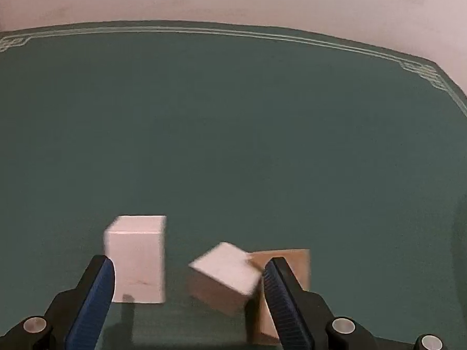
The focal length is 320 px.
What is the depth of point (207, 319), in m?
0.161
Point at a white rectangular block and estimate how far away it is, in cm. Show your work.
Position in the image: (222, 277)
Opposite edges: (196, 259), (252, 294)
Size in pixels = sqrt((252 - 196)^2 + (294 - 259)^2) = 66 px
Physical size: about 3.1 cm
Distance = focal length * physical size / size in pixels = 320 * 3.1 / 66 = 15.0 cm
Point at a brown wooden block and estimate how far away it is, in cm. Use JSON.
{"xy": [262, 334], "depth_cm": 13.6}
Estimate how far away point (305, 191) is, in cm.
22.1
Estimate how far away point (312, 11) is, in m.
0.409
